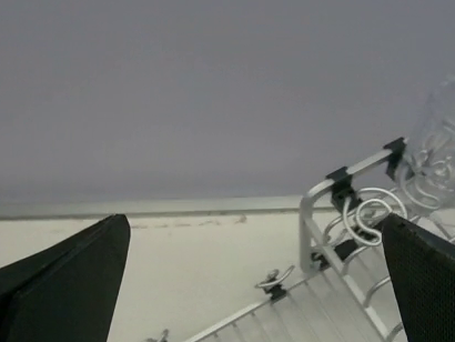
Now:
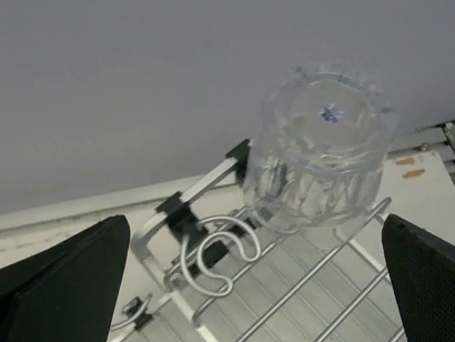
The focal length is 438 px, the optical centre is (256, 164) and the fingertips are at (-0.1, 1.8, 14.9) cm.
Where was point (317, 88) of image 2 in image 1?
out of view
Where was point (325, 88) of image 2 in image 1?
out of view
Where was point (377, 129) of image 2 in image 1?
out of view
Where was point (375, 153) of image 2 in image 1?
out of view
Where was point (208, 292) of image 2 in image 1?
[364, 241]
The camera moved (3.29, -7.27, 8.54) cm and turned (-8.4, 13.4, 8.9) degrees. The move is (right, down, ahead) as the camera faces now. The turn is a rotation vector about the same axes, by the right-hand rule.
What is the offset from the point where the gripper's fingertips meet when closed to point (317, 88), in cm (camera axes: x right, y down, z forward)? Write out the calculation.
Same point in image 1: out of view, so can't triangulate
Estimated depth: about 21.8 cm
Right of the camera = (x - centre x) * depth / focal length = (317 - 256) * 21.8 / 438 = 3.0 cm
Down from the camera = (y - centre y) * depth / focal length = (88 - 164) * 21.8 / 438 = -3.8 cm
From the fingertips = (right, down, depth) - fingertips = (3.0, -3.8, 21.8) - (-0.1, 1.8, 14.9) = (3.1, -5.6, 6.9) cm
Between the fingers? no
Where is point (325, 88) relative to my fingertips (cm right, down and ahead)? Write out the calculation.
Same point in image 1: out of view, so can't triangulate
Estimated depth: about 21.7 cm
Right of the camera = (x - centre x) * depth / focal length = (325 - 256) * 21.7 / 438 = 3.4 cm
Down from the camera = (y - centre y) * depth / focal length = (88 - 164) * 21.7 / 438 = -3.8 cm
From the fingertips = (right, down, depth) - fingertips = (3.4, -3.8, 21.7) - (-0.1, 1.8, 14.9) = (3.5, -5.6, 6.8) cm
Between the fingers? no
